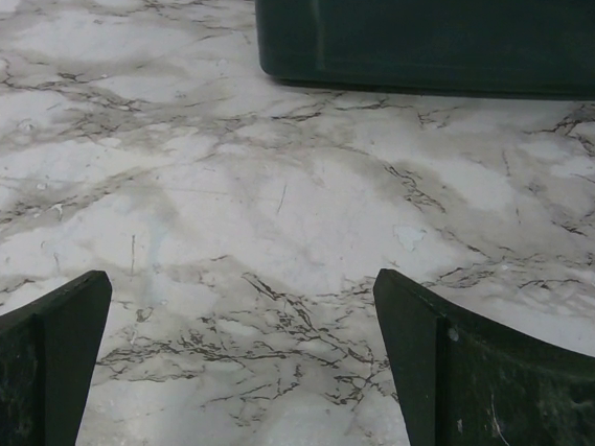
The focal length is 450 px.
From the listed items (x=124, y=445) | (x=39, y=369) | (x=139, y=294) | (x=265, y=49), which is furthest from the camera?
(x=265, y=49)

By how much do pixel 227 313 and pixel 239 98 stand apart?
0.14 m

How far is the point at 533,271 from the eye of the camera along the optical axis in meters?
0.23

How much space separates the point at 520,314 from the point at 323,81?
0.588ft

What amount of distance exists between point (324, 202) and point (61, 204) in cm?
14.4

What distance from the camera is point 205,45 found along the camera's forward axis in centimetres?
31.4

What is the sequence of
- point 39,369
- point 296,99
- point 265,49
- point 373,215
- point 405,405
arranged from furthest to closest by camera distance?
point 296,99
point 265,49
point 373,215
point 405,405
point 39,369

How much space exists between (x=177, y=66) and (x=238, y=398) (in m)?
0.22

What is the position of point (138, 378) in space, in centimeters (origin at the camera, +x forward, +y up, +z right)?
(19.2, -6.8, -7.0)

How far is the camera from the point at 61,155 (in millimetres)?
256

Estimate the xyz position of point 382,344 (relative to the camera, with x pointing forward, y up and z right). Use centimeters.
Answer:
(20.8, -5.5, 3.8)

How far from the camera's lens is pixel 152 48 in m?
0.31

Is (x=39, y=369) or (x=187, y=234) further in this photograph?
(x=187, y=234)

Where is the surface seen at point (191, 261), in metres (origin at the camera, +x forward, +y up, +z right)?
(0.224, -0.019, -0.053)

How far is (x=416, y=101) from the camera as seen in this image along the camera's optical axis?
0.29 m

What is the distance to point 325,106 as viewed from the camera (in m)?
0.29

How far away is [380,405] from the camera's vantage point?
19.4 cm

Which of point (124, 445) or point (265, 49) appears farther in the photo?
point (265, 49)

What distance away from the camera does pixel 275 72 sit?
0.922ft

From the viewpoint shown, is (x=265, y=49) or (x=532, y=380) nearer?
(x=532, y=380)

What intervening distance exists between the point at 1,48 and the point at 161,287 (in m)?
0.23

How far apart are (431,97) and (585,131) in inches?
3.61

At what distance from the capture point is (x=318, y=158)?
0.868ft
